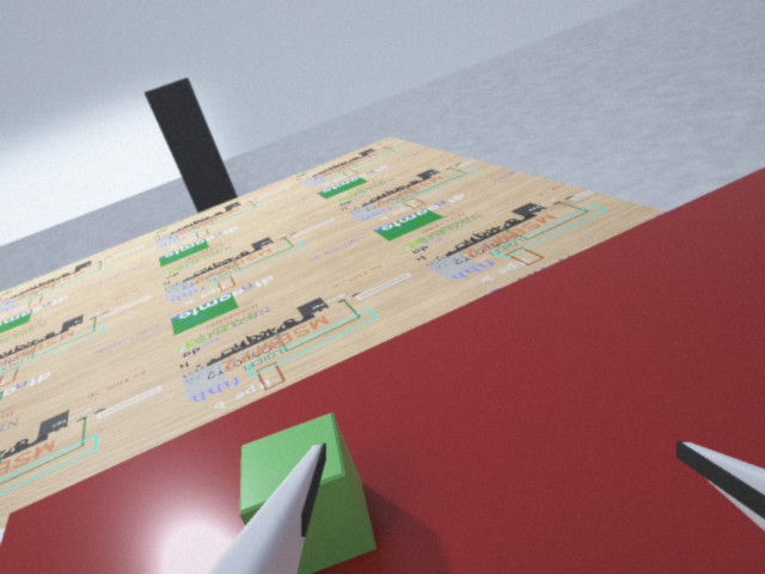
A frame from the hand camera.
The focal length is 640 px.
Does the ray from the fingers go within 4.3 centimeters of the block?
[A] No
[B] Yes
A
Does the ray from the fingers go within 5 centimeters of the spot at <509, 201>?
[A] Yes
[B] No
B
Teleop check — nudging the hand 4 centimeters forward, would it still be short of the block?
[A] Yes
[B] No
A
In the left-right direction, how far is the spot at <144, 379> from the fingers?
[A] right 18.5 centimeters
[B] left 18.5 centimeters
B
